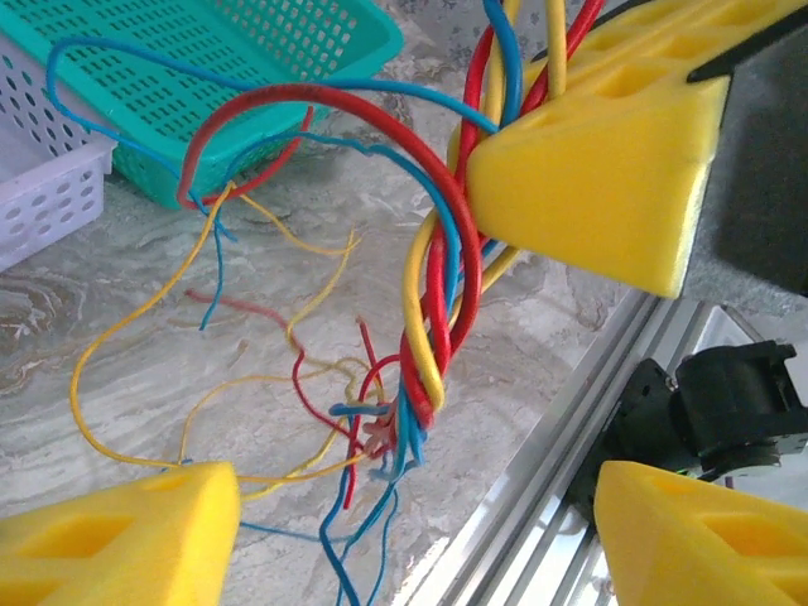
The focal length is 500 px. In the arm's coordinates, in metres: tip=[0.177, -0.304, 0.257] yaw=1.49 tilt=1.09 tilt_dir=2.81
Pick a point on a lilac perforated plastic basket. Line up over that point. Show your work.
Lilac perforated plastic basket: at (54, 164)
Where the gripper would land: (232, 582)
Error right in the image ≈ -0.139 m
Error up in the image ≈ 0.181 m
Image right, in the arm's axes = (cos(yaw), sin(yaw)) = (cos(1.49), sin(1.49)) = (0.081, 0.997)
Image up, in the arm's axes = (-sin(yaw), cos(yaw)) = (-0.997, 0.081)
Move = error right × image right + error up × image up = -0.139 × (0.081, 0.997) + 0.181 × (-0.997, 0.081) = (-0.192, -0.124) m
Target = tip + move = (0.177, -0.304) + (-0.192, -0.124) = (-0.015, -0.428) m
Length of the move = √((-0.192)² + (-0.124)²) = 0.229 m
Lined up before the move (within 0.02 m)? 0.229 ≥ 0.02, so no
